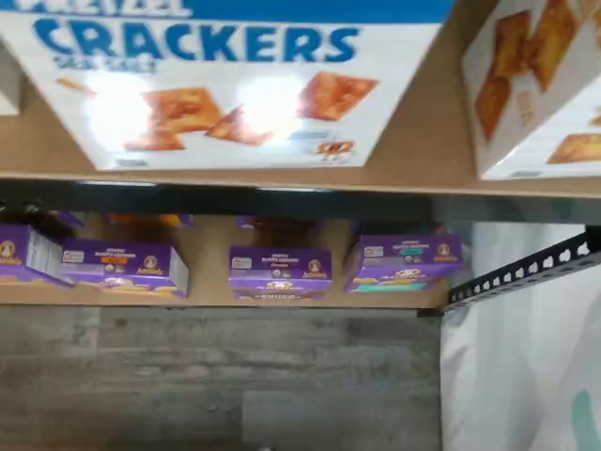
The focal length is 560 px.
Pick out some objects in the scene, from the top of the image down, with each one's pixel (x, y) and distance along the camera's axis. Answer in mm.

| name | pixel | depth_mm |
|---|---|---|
| pretzel cracker box | [532, 71] | 245 |
| pretzel cracker box | [144, 85] | 211 |
| black metal shelf | [15, 194] | 329 |
| purple snack box | [74, 220] | 920 |
| purple snack box | [183, 221] | 923 |
| purple snack box | [242, 222] | 921 |
| black metal shelf | [581, 252] | 559 |
| purple snack box | [27, 256] | 744 |
| purple snack box | [377, 263] | 767 |
| purple snack box | [132, 267] | 743 |
| purple snack box | [262, 273] | 751 |
| white plastic sheet | [516, 367] | 959 |

